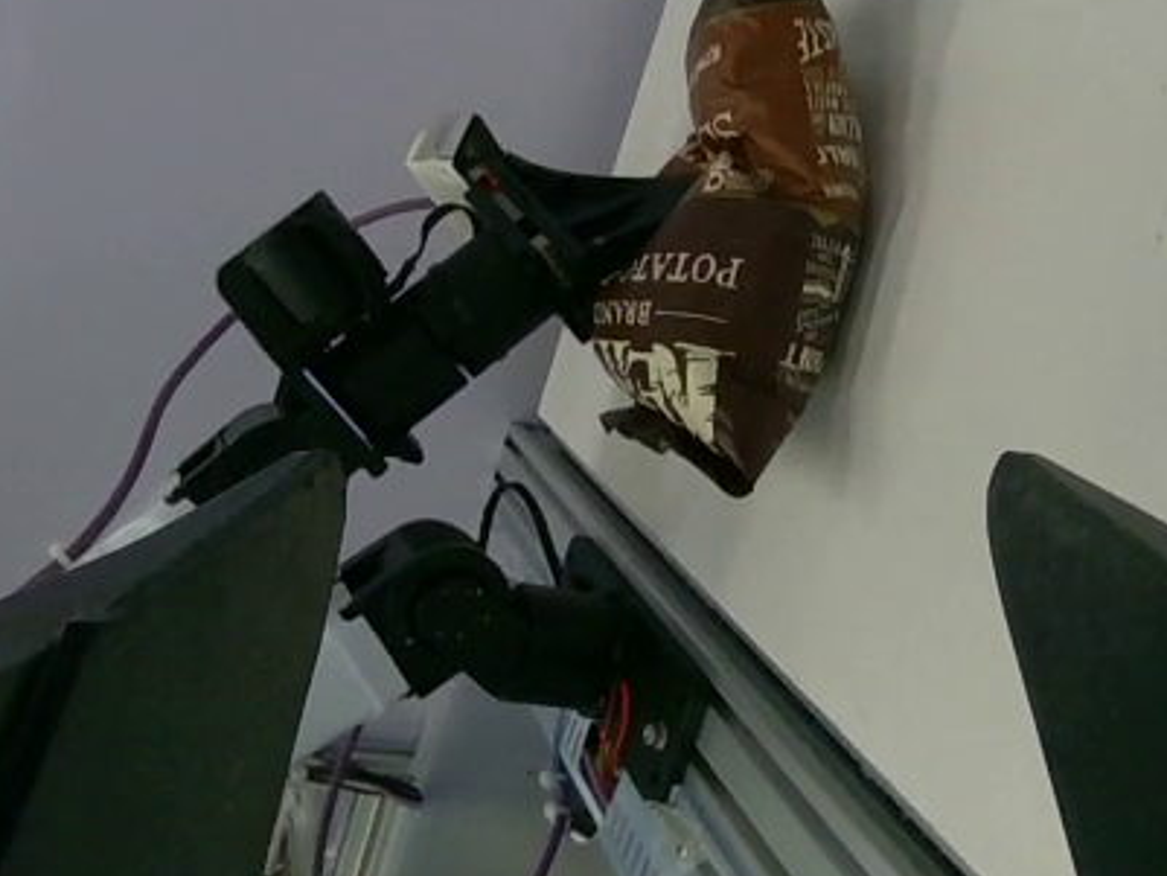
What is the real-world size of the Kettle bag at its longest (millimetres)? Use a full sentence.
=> The longest side of the Kettle bag is approximately 215 mm.
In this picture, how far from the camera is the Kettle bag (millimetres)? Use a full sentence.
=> The Kettle bag has a depth from the camera of 491 mm.
